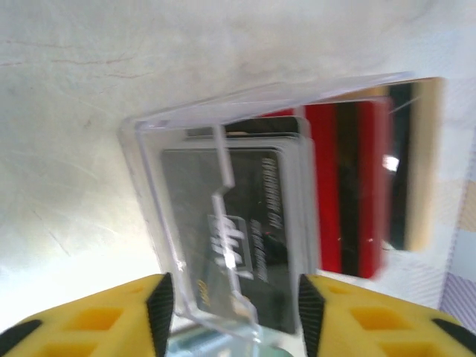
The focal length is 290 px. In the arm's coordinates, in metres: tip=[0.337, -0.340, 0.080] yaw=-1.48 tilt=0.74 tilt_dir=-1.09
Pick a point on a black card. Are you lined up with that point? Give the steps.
Black card: at (253, 202)
Spot straight below the gripper: (153, 235)
Gap right in the picture: about 0.019 m
Gap up in the picture: about 0.022 m
Picture right, in the arm's axes = (cos(yaw), sin(yaw)) = (cos(-1.48), sin(-1.48)) = (0.091, -0.996)
Picture up, in the arm's axes = (-sin(yaw), cos(yaw)) = (0.996, 0.091)
Move = gap right * picture right + gap up * picture up = 0.019 * (0.091, -0.996) + 0.022 * (0.996, 0.091) = (0.024, -0.017) m
Target = tip + move = (0.337, -0.340) + (0.024, -0.017) = (0.361, -0.357) m
Distance to move = sqrt(0.024^2 + (-0.017)^2) = 0.029 m
Lined up (within 0.02 m)? 0.029 >= 0.02, so no
